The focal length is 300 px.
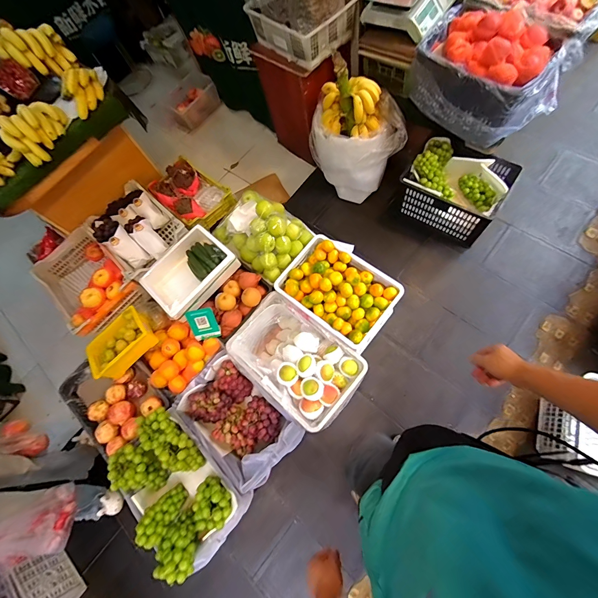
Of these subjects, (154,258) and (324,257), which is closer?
(324,257)

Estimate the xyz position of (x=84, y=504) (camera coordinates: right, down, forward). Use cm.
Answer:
(-102.8, 98.1, 144.0)

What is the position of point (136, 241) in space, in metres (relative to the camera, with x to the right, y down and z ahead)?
(-0.863, -0.306, 1.598)

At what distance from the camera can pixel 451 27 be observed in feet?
4.48

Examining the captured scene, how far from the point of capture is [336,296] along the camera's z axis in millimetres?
1361

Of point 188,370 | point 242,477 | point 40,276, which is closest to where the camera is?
point 242,477

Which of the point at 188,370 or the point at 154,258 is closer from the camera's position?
the point at 188,370

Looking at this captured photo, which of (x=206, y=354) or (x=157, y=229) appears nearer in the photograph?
(x=206, y=354)

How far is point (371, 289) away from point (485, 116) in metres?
0.91

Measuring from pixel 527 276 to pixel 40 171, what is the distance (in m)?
2.39

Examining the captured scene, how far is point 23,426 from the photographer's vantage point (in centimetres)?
128.2

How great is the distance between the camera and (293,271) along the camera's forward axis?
4.761ft

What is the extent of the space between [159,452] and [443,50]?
2111 mm

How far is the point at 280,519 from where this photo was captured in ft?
4.57

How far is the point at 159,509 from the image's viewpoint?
3.803 feet

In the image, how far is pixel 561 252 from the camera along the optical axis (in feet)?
5.09

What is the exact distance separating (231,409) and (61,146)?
138.3 cm

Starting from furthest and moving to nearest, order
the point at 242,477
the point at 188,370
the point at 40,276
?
the point at 40,276, the point at 188,370, the point at 242,477

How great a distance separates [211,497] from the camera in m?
1.12

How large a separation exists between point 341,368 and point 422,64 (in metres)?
1.42

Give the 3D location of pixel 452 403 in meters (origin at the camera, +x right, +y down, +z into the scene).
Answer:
(0.722, 0.492, 1.418)

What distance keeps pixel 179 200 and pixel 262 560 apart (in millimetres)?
1797

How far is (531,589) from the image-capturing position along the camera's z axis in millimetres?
207
